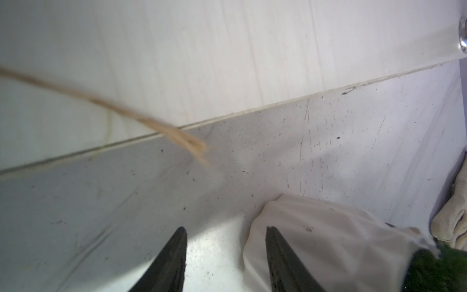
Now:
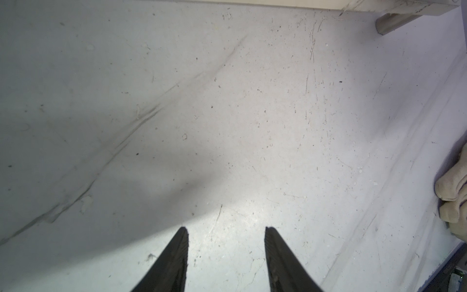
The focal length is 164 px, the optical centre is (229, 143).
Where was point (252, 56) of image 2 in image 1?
[235, 131]
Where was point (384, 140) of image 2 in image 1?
[382, 191]
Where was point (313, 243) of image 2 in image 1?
out of view
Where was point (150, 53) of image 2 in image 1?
[94, 158]
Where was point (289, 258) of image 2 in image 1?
on the gripper
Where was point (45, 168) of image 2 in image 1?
out of view
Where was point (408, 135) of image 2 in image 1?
[406, 178]
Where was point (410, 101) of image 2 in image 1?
[409, 141]
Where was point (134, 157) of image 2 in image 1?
out of view
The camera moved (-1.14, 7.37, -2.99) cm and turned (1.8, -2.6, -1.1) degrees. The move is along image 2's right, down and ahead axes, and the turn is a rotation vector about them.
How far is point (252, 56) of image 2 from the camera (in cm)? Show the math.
In image 1: (235, 131)
Lens distortion: small, but non-square pixels can throw off triangulation
Depth ≈ 15.8 cm
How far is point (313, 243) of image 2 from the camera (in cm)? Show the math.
In image 1: out of view, so can't triangulate
Depth ≈ 18.0 cm
